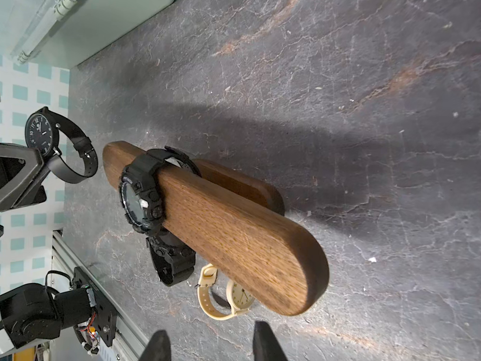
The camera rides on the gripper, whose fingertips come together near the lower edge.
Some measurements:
The horizontal and vertical correction to target the round-faced watch seen at (43, 131) is 157 millimeters to the left and 30 millimeters up.
Projected onto the approach axis, the distance from the fingertips to the round-faced watch seen at (43, 131) comes to 189 millimeters.
